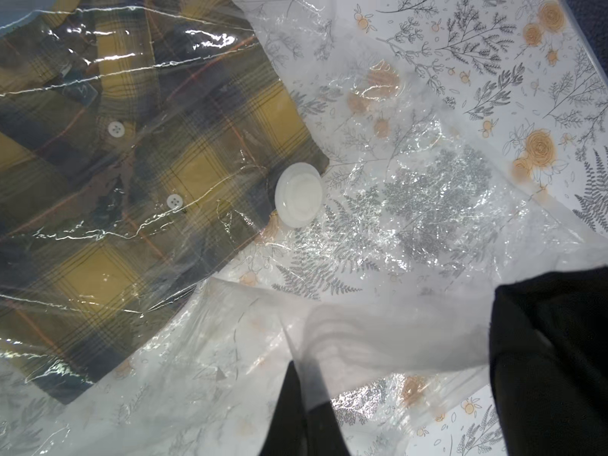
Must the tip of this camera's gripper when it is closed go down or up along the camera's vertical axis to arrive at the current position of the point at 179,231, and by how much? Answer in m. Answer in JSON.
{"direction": "up", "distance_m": 0.046}

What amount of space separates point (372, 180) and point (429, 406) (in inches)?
9.55

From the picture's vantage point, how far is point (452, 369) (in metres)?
0.293

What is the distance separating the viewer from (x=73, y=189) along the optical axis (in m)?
0.207

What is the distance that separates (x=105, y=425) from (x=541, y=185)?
540 mm

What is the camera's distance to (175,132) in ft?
0.761

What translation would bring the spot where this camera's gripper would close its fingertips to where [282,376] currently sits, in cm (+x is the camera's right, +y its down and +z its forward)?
(-2.0, 9.3, 16.8)

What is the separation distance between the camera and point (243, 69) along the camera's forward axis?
0.852 feet

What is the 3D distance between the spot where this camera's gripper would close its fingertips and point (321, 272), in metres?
0.181

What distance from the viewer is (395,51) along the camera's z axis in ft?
1.001

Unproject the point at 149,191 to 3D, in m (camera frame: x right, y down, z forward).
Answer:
(-0.138, -0.031, 0.226)

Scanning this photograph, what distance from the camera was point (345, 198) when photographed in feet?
0.934

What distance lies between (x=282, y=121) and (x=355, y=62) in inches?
4.50

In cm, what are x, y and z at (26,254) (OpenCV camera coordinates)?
(-22.1, 1.9, 19.9)

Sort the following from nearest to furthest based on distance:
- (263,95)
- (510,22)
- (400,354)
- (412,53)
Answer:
1. (263,95)
2. (400,354)
3. (412,53)
4. (510,22)

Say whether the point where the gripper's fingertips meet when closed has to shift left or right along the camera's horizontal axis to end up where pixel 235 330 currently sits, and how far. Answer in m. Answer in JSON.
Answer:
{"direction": "left", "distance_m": 0.067}

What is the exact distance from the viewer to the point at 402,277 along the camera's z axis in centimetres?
29.0

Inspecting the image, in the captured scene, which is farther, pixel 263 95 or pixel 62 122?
pixel 263 95

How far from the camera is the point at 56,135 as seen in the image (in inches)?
7.86

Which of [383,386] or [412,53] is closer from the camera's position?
[383,386]

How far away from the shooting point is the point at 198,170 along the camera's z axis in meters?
0.240

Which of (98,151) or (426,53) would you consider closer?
(98,151)

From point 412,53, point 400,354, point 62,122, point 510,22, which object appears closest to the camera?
point 62,122

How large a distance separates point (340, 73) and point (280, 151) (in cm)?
11.4

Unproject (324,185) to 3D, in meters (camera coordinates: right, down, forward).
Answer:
(0.023, -0.044, 0.281)

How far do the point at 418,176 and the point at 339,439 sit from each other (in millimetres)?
288

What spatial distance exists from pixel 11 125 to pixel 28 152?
2.1cm
